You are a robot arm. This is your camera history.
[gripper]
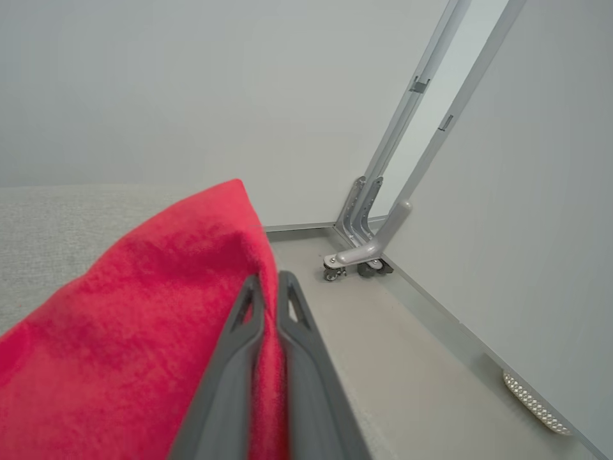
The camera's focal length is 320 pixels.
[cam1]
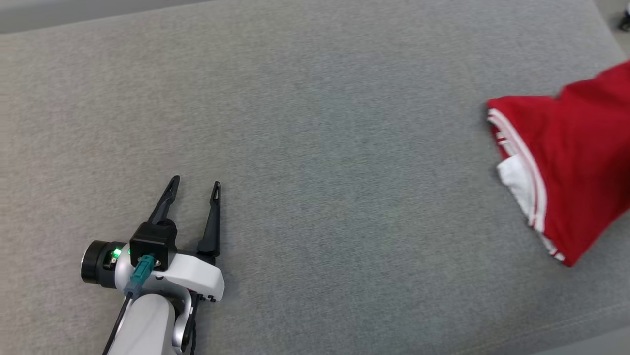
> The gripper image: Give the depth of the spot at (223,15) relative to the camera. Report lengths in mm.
The depth of the spot at (223,15) is 519 mm.
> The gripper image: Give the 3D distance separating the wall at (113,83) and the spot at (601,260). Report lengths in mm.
The actual distance between the wall at (113,83) and the spot at (601,260) is close to 831 mm.
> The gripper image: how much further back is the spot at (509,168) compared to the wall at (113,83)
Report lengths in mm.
Compared with the wall at (113,83), the spot at (509,168) is farther from the lens by 135 mm.
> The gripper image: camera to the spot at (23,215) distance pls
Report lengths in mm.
Seen from the camera, the spot at (23,215) lies at a depth of 239 mm.
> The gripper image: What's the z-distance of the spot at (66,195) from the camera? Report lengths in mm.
Measured from the camera, the spot at (66,195) is 283 mm away.
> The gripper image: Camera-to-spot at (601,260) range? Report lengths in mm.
The spot at (601,260) appears at a camera distance of 541 mm.
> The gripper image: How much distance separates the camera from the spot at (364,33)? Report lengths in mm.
The estimated depth of the spot at (364,33) from the camera is 667 mm.
